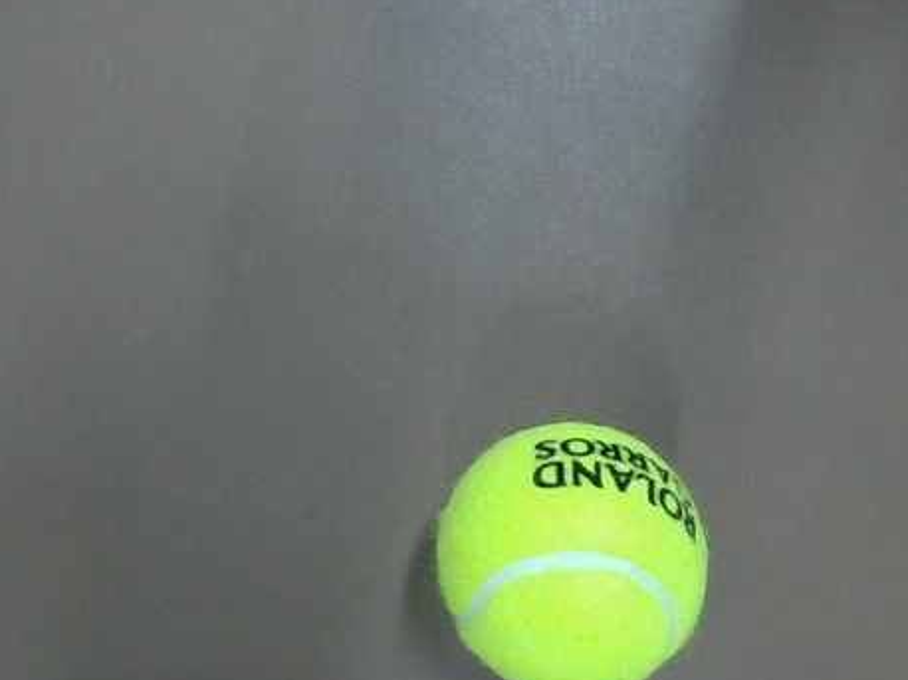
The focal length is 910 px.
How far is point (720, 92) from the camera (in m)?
0.298
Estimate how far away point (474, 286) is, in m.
0.286
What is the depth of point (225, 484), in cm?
27.5
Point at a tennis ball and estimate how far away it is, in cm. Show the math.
Position in the image: (569, 536)
Edges: (474, 462), (669, 657)
Span in the image = sqrt((669 - 474)^2 + (657 - 462)^2) = 276 px
Actual span: about 6.8 cm
Distance from the camera = focal length * actual span / span in the image = 910 * 6.8 / 276 = 22.4 cm
